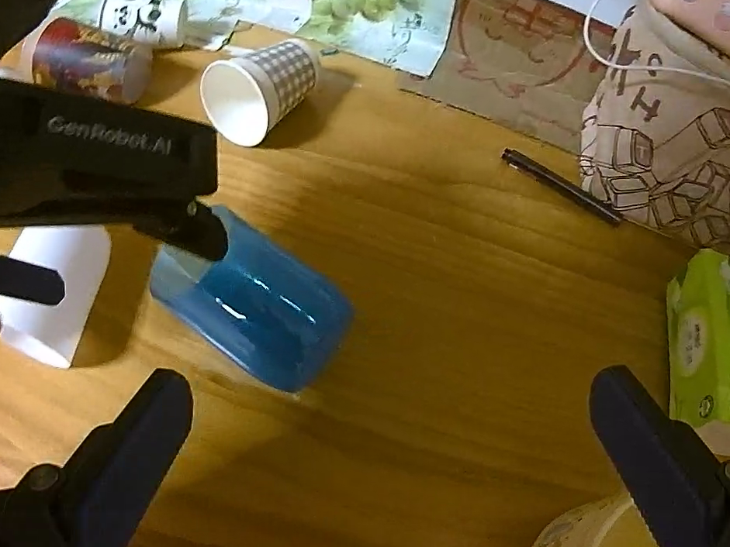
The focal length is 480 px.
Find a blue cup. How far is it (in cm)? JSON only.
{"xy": [253, 306], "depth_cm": 22.5}
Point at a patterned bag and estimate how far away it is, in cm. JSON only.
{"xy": [704, 144], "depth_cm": 29.0}
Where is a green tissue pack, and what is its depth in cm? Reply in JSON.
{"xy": [728, 345], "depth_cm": 23.3}
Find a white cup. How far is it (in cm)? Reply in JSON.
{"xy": [71, 261], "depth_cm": 22.9}
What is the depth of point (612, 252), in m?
0.345
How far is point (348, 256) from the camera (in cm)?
31.2
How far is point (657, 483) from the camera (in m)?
0.075
